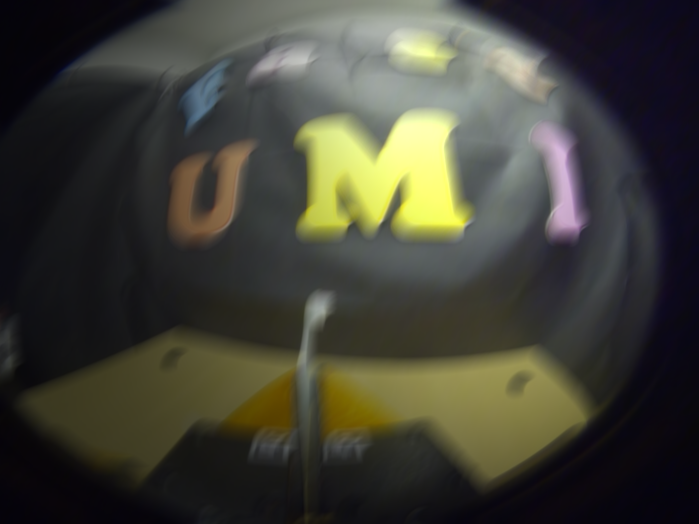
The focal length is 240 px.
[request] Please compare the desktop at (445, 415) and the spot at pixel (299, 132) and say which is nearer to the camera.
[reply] the desktop at (445, 415)
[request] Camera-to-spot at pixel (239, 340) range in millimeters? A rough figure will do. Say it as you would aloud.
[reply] five hundred sixty-seven millimetres
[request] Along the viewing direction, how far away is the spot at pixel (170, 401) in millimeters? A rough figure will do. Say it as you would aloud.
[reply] two hundred seventy-six millimetres
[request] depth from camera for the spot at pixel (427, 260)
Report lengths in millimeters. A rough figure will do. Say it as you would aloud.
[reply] four hundred sixty millimetres
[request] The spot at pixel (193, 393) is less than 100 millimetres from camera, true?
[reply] no
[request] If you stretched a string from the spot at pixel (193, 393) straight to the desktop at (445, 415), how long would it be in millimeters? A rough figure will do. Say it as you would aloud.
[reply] five hundred seven millimetres
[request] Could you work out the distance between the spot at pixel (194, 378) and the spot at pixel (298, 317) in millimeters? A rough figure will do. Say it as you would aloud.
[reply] three hundred seven millimetres
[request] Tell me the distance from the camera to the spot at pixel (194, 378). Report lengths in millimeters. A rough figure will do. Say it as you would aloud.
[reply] three hundred eighty-five millimetres
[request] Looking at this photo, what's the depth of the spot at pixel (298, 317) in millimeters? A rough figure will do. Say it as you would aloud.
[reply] five hundred twenty-four millimetres
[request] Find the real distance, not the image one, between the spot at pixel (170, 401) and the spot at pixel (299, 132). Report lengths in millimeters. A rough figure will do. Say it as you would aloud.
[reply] seven hundred fifty-nine millimetres
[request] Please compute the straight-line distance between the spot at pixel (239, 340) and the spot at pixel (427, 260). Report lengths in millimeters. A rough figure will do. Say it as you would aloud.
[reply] five hundred thirty-six millimetres
